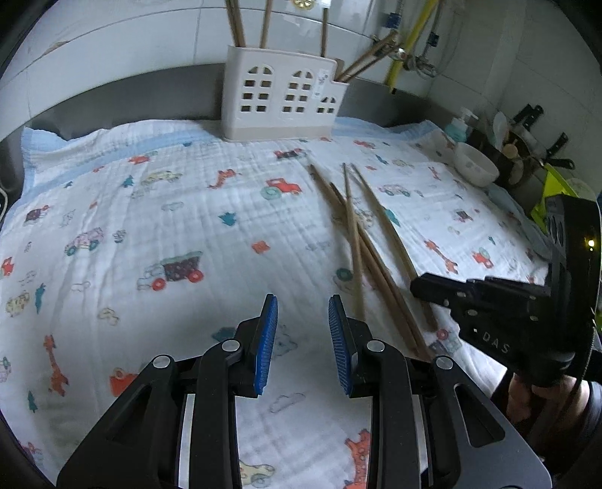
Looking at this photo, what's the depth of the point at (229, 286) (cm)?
Around 15.9 cm
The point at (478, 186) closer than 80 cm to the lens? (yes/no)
Yes
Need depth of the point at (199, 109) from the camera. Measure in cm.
Around 31.4 cm
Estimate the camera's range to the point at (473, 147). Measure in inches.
Around 17.2 in
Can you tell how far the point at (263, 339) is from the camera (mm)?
Around 83 mm
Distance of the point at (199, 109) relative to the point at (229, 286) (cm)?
Around 32.2 cm
